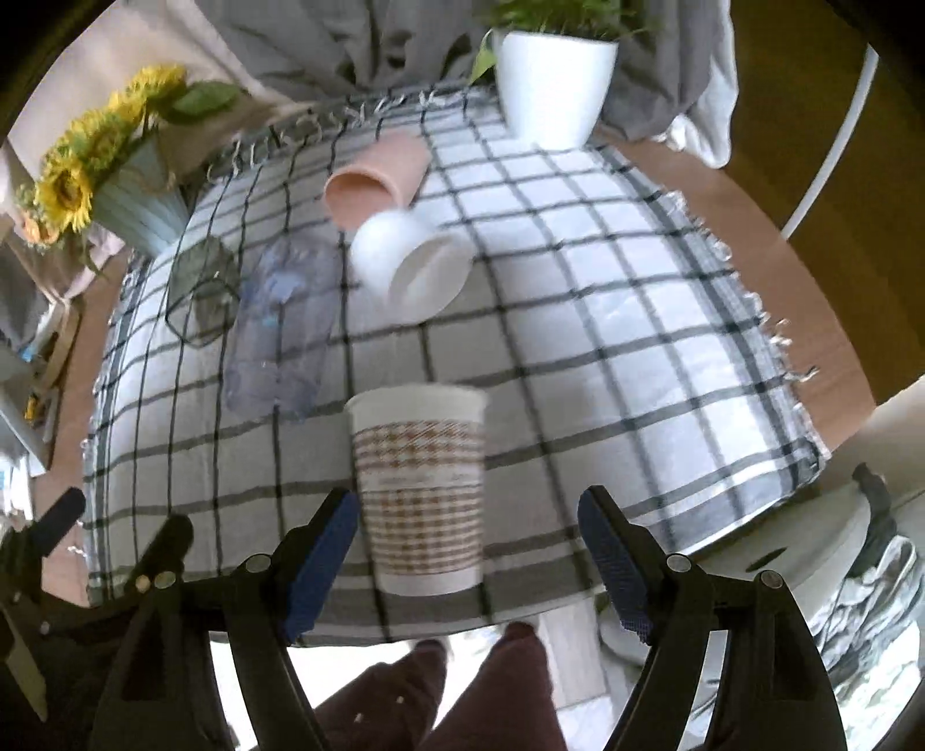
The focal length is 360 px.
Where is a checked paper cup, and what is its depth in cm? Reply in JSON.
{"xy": [419, 437], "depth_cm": 15.0}
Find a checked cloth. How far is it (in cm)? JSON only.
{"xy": [608, 330], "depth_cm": 24.0}
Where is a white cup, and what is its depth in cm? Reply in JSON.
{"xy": [415, 267], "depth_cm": 20.8}
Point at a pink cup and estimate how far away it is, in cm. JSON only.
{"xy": [383, 178], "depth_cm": 23.3}
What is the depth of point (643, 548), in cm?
7.5
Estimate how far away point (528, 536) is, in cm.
19.1
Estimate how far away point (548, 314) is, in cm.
24.7
